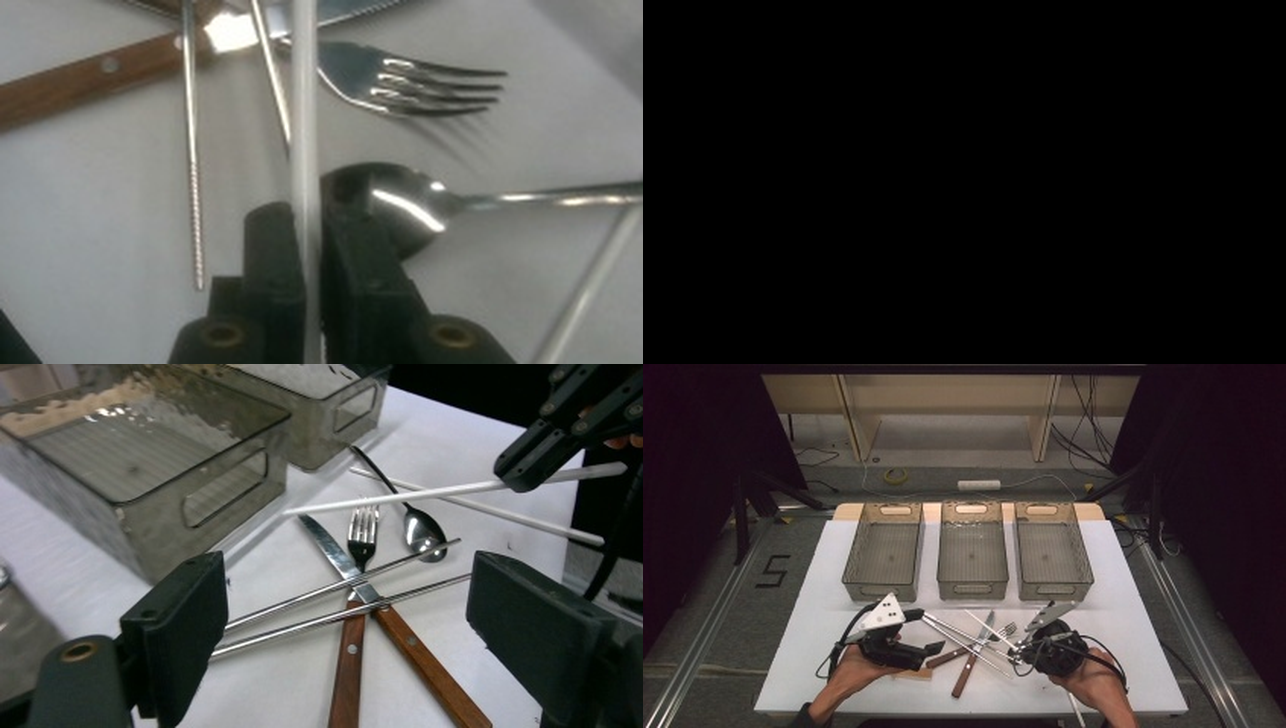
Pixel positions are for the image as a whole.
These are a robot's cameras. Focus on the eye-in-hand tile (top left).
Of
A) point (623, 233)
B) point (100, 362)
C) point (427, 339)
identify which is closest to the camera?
point (427, 339)

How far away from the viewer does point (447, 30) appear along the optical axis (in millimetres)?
214

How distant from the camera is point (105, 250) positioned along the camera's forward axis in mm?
181

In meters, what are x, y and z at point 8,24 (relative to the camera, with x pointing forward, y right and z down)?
(0.202, -0.123, -0.062)

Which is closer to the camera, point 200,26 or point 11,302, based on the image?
point 11,302

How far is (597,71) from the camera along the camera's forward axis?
21.3 cm

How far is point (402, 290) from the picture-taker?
75mm

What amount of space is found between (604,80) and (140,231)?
17.6cm

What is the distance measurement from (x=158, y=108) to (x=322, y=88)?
0.201 ft

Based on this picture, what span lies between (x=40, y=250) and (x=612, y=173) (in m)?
0.20

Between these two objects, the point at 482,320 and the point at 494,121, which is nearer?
the point at 482,320

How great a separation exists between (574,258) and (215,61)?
144 mm

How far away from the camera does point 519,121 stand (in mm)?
205

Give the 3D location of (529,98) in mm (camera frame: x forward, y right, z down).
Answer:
(208, 75, -30)

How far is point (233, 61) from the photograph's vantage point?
204 mm

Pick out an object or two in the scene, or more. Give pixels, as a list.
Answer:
- white chopstick (302,61)

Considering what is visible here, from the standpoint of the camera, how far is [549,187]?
199mm

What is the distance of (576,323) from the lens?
0.612ft
